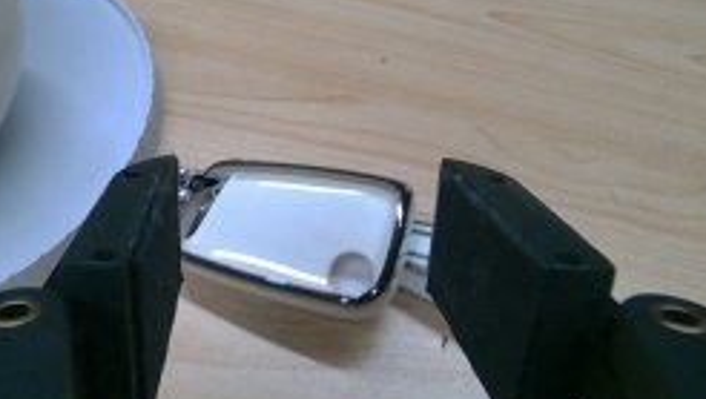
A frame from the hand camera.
Prompt: Tell me whether the spot at pixel (262, 397) is closer to the camera than the spot at pixel (532, 76).
Response: yes

Prompt: What is the depth value of the spot at pixel (156, 44)?
Response: That's 242mm.

Prompt: How far is the spot at pixel (701, 113) from me, looking through this camera?
Response: Estimated at 242mm.

